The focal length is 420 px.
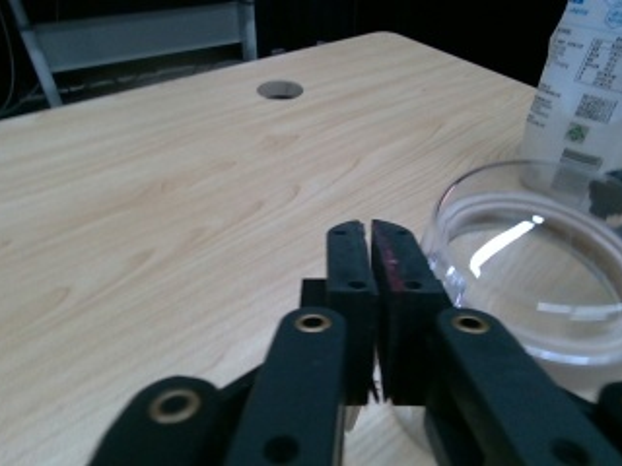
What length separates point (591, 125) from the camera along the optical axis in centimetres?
27.4

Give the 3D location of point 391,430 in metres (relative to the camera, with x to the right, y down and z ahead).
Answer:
(0.037, 0.090, 0.191)

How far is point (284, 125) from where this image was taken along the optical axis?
0.396 m

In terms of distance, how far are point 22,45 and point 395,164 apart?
1497 mm

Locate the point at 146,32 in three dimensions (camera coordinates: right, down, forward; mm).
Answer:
(-564, -693, 1464)

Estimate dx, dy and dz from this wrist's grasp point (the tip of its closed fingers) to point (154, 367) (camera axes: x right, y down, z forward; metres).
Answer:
(-0.091, 0.060, 0.099)

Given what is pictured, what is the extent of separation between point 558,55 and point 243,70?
1.069 feet

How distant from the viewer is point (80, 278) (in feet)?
0.830

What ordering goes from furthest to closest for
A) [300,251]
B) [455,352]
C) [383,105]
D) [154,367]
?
[383,105], [300,251], [154,367], [455,352]

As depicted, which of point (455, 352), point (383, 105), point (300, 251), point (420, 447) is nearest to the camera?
point (455, 352)

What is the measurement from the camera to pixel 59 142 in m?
0.362

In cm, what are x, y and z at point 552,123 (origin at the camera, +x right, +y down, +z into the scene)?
(17.2, -7.8, 29.2)

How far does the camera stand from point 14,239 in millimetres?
275

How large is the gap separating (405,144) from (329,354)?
34.1cm

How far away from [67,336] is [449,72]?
0.479 metres

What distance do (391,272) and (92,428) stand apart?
0.175 metres

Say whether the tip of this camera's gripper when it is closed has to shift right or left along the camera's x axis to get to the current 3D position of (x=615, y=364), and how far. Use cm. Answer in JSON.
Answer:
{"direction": "right", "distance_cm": 6.1}

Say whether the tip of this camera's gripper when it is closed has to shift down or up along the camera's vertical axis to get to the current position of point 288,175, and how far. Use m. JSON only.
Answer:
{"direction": "up", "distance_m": 0.053}

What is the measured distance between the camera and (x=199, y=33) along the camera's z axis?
155.3 centimetres

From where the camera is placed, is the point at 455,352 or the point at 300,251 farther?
the point at 300,251

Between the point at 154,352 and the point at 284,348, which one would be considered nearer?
the point at 284,348

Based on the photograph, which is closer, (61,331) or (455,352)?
(455,352)

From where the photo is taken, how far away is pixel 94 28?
1.384 meters

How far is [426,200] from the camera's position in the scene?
0.318m

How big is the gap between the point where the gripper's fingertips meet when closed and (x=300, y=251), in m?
0.162

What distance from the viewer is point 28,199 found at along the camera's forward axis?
305 millimetres
